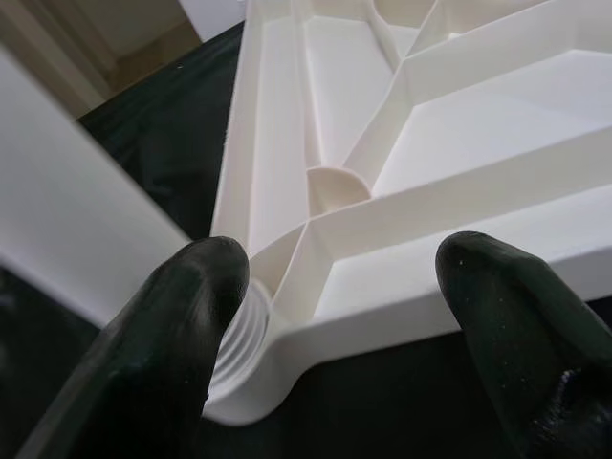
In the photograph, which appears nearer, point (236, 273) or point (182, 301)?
point (182, 301)

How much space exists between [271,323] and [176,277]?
0.181ft

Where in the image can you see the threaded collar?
(238,350)

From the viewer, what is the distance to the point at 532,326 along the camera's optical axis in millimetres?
64

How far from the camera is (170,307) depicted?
66 millimetres

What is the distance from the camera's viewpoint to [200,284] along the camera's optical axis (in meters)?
0.071

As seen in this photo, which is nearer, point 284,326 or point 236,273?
point 236,273

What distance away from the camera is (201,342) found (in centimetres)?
7.0

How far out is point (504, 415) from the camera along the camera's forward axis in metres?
0.072

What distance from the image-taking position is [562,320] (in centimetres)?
6.0

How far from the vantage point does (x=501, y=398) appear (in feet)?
0.240

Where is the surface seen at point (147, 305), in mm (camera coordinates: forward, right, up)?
(66, -28, -13)

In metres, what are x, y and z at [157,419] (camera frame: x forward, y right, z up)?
(0.059, -0.023, -0.029)

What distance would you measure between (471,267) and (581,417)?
3.4 centimetres

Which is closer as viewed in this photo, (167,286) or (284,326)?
(167,286)

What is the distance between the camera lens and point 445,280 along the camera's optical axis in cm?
9.8

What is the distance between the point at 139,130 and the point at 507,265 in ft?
1.316

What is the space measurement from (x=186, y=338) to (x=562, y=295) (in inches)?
2.49
